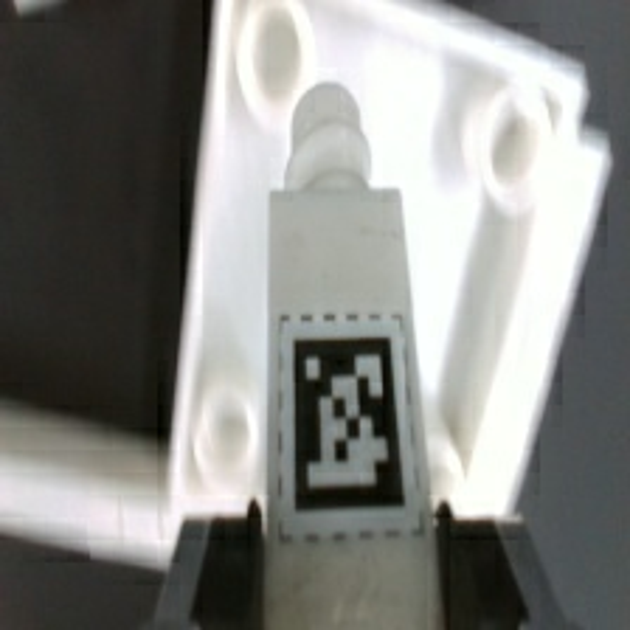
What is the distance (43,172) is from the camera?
21.4cm

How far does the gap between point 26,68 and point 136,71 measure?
0.049 meters

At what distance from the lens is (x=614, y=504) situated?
0.301 metres

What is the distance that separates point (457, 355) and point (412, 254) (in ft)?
0.154

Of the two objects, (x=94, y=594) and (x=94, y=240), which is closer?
(x=94, y=240)

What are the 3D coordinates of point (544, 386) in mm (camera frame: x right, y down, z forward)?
(138, 27, 274)

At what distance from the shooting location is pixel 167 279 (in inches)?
9.13

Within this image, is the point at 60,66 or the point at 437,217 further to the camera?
the point at 437,217

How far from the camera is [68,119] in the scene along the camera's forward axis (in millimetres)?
211

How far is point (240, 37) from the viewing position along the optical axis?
198mm

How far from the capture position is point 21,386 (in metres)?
0.234

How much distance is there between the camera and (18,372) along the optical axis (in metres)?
0.233

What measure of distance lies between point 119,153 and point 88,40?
31mm

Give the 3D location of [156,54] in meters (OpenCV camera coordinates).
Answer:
(-0.077, -0.067, 0.209)

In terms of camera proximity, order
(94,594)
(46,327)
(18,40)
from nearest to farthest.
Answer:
(18,40) → (46,327) → (94,594)

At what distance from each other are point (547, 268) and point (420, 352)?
70 mm

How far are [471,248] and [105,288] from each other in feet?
0.641

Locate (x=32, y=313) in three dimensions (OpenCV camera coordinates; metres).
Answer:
(-0.147, 0.001, 0.227)

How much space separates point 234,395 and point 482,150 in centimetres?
14.3

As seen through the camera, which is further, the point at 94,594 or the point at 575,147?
the point at 94,594

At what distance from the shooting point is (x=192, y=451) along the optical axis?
0.229m

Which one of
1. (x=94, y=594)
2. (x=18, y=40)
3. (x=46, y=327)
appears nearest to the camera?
(x=18, y=40)

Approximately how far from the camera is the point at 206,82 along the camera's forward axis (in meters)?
0.214
